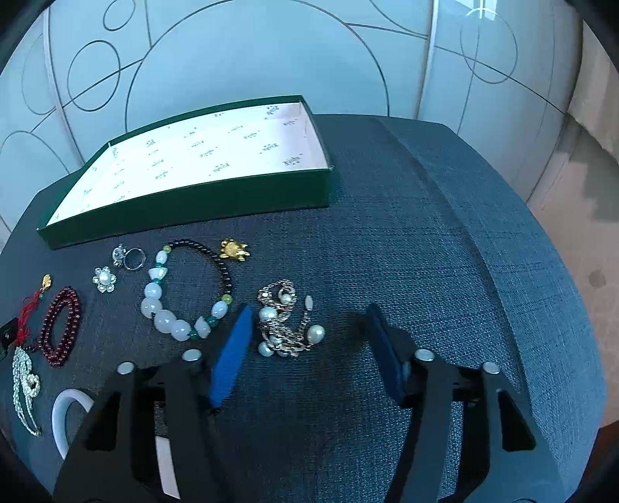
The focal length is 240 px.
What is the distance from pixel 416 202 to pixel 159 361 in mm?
222

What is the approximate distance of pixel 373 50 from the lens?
0.897ft

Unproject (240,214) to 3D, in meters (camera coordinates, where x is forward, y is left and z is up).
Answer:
(0.174, 0.052, 0.027)

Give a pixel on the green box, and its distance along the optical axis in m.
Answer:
(185, 193), 0.149 m

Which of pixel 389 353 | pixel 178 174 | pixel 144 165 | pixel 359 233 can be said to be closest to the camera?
pixel 389 353

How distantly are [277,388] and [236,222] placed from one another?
12.0 centimetres

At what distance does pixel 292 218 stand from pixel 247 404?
0.128m

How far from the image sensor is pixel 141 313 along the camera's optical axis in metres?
0.123

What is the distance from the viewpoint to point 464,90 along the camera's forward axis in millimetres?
342

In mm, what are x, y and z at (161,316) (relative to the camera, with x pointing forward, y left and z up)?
(112, 84, -37)

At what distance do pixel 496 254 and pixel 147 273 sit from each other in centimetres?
27.3

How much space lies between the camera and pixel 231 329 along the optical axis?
89 millimetres

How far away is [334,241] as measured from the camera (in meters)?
0.160

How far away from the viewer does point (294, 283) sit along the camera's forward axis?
0.459ft

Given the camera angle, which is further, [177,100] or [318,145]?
[177,100]

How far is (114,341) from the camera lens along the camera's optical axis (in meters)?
0.108

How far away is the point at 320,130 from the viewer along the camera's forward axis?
28.0 centimetres

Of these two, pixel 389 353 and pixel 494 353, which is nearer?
pixel 389 353
